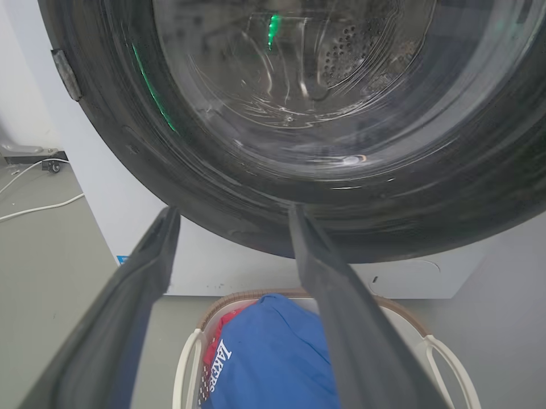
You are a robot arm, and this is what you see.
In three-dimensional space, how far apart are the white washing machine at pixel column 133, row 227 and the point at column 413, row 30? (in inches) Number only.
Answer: 17.2
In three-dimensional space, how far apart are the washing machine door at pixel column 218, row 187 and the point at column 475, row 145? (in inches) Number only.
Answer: 11.0
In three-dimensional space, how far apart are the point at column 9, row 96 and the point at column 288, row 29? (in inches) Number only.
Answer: 41.3
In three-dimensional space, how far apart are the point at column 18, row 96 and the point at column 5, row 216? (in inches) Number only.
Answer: 16.2
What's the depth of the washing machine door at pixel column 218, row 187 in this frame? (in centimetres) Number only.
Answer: 33.3
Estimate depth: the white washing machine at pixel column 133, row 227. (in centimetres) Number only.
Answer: 41.0
